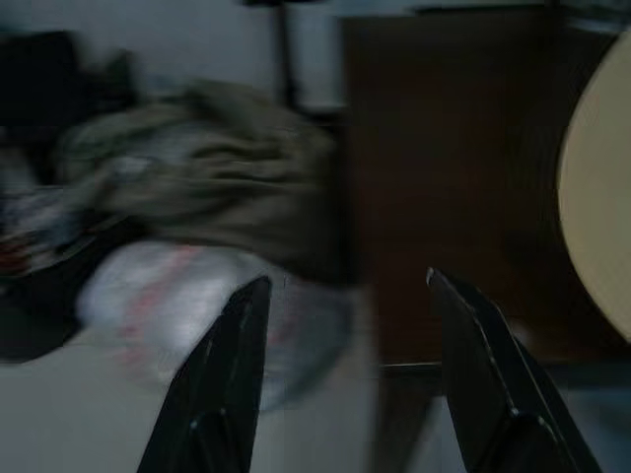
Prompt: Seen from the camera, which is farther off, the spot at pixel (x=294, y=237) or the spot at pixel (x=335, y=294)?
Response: the spot at pixel (x=335, y=294)

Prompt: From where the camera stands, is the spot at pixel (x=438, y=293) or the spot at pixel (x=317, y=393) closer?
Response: the spot at pixel (x=438, y=293)

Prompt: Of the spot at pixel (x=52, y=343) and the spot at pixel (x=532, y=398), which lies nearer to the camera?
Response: the spot at pixel (x=532, y=398)

